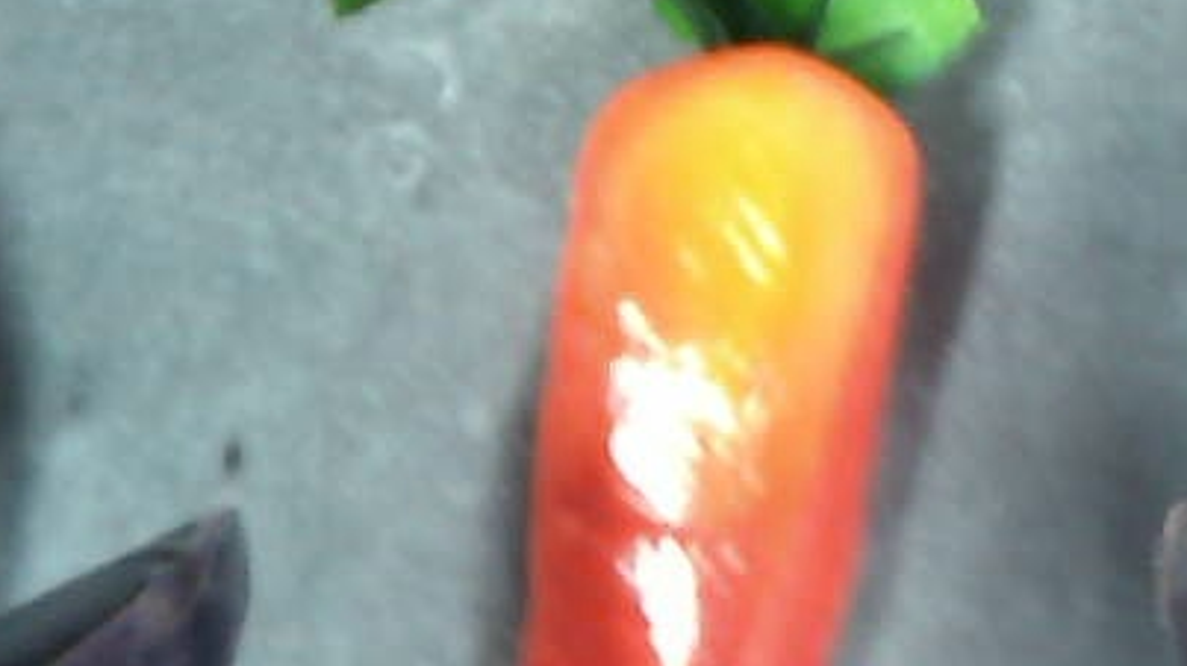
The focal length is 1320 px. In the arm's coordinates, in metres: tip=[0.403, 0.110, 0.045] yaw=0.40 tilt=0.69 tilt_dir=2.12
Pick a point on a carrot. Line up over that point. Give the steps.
Carrot: at (746, 175)
Spot straight below the gripper: (714, 544)
Gap right in the image ~ 0.004 m
Gap up in the image ~ 0.035 m
Image right, in the arm's axes = (cos(yaw), sin(yaw)) = (cos(0.40), sin(0.40)) = (0.921, 0.389)
Image up, in the arm's axes = (-sin(yaw), cos(yaw)) = (-0.389, 0.921)
Move = gap right * image right + gap up * image up = 0.004 * (0.921, 0.389) + 0.035 * (-0.389, 0.921) = (-0.010, 0.034) m
Target = tip + move = (0.403, 0.110) + (-0.010, 0.034) = (0.393, 0.144) m
Distance to move = sqrt((-0.010)**2 + 0.034**2) = 0.035 m
Already lined up (within 0.02 m)? 0.035 >= 0.02, so no
